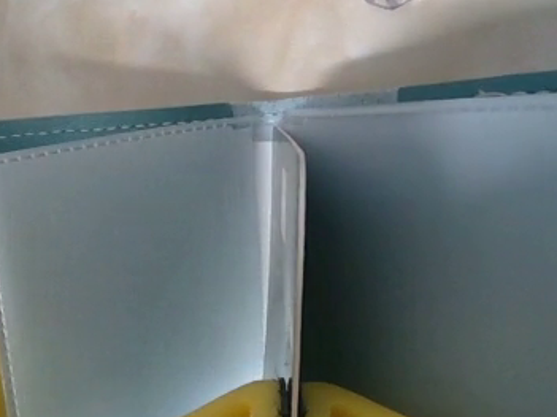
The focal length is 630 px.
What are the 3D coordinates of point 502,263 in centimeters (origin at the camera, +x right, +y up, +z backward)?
(2.8, -0.7, -7.7)

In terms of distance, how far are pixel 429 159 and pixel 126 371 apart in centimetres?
6.4

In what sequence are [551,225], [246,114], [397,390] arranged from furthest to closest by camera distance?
[246,114]
[397,390]
[551,225]

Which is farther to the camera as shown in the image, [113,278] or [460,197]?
[113,278]

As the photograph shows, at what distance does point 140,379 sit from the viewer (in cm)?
11.1

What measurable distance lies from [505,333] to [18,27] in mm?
153

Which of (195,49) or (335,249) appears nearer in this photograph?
(335,249)

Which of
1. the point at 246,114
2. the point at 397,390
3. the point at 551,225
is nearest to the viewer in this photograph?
the point at 551,225

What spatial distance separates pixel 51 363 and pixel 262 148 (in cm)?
5.1

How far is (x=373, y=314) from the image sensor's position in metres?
0.093

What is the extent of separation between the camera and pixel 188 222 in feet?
0.357

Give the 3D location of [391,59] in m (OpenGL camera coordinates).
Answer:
(0.020, 0.026, -0.109)

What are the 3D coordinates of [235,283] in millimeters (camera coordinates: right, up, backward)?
(-8, -13, -115)

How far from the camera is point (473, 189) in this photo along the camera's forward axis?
0.256ft

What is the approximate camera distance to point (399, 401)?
9.2 cm

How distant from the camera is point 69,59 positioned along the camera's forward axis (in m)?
0.161

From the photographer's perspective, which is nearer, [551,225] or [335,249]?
[551,225]

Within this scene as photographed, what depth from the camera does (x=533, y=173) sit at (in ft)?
0.236

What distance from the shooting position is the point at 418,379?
89mm

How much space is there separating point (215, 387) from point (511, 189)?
0.225ft

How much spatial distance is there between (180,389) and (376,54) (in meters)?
0.070

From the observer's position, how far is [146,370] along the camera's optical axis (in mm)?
111

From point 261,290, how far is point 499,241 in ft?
0.170
